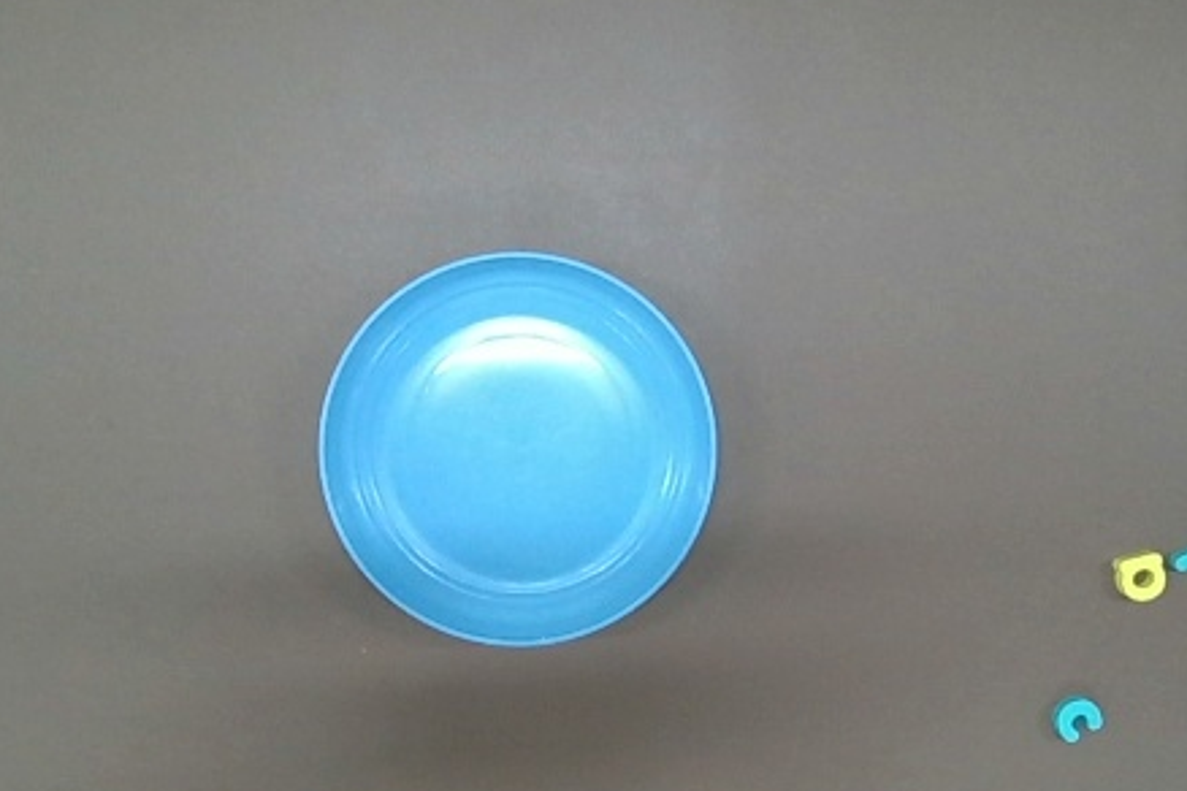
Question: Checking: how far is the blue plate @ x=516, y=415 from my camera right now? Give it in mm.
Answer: 541 millimetres

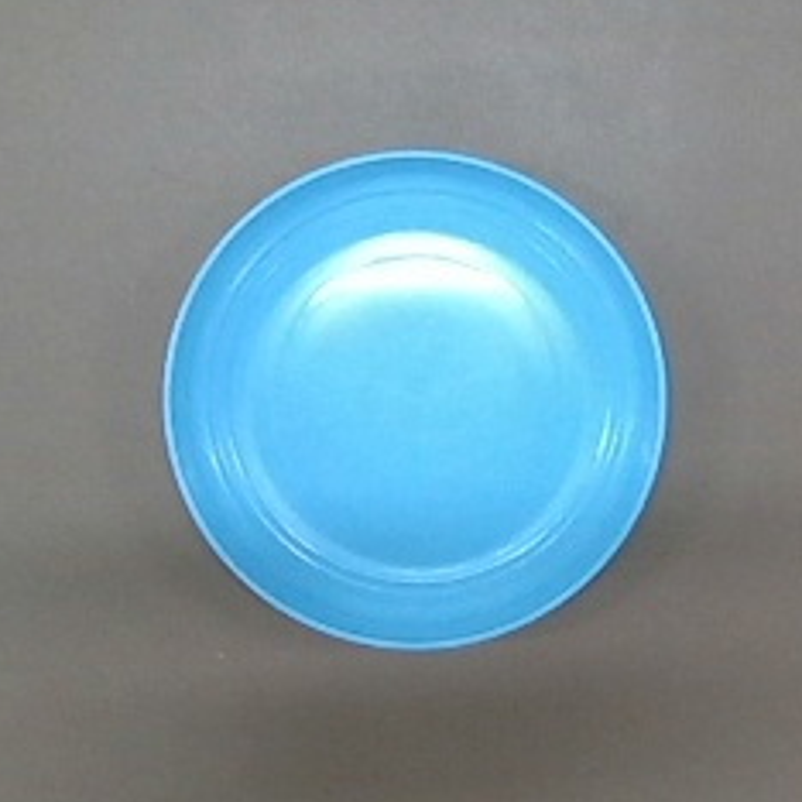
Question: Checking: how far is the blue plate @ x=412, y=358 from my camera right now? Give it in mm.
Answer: 541 millimetres

